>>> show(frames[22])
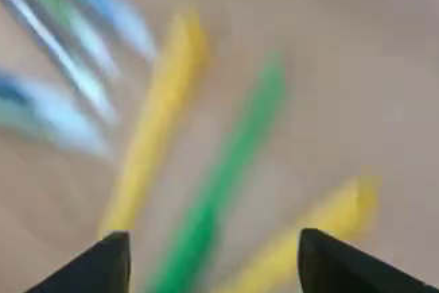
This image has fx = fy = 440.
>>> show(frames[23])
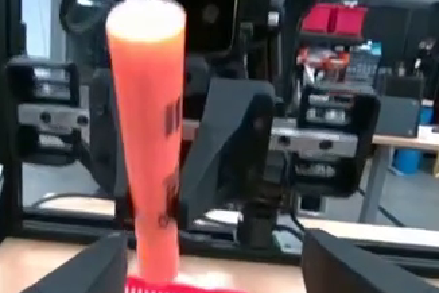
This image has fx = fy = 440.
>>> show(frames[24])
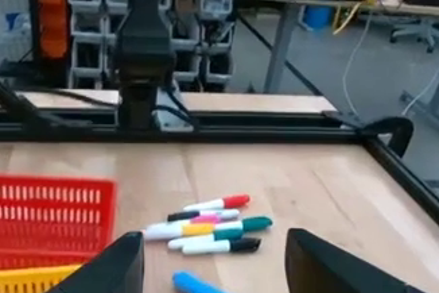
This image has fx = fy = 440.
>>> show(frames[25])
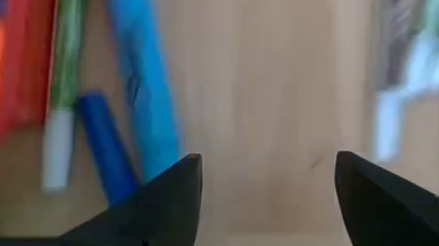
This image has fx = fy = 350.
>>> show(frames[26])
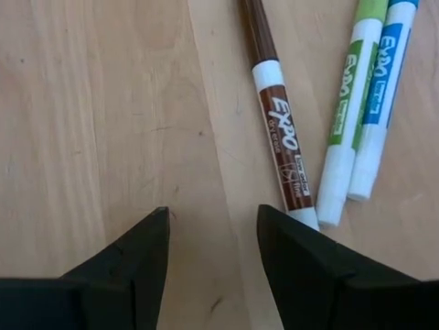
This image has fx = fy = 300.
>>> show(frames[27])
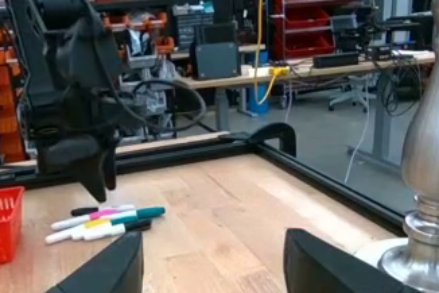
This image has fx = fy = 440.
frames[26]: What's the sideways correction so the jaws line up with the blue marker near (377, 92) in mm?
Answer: right by 67 mm
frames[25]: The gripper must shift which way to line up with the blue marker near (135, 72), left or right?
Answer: left
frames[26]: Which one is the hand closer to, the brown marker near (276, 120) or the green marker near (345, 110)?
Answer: the brown marker
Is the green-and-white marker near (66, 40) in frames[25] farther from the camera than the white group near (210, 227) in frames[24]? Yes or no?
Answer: no
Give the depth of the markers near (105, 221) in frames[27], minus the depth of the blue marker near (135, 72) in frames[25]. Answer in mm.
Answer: 417 mm
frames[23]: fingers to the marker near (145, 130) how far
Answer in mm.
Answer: ~36 mm
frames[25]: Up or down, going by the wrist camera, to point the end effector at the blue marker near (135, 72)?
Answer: up
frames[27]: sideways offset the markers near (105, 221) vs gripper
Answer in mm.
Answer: left by 92 mm
